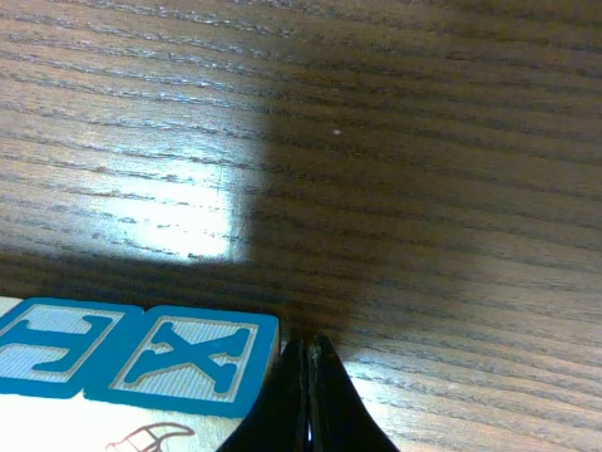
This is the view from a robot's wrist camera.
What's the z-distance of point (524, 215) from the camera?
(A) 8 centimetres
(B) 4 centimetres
(A)

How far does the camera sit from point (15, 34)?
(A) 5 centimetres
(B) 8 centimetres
(B)

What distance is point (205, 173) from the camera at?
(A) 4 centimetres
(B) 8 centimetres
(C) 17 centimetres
(B)

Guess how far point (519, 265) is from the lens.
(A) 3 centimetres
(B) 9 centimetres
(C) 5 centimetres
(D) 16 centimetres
(B)

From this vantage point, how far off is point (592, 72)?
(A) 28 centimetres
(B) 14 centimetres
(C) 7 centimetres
(C)

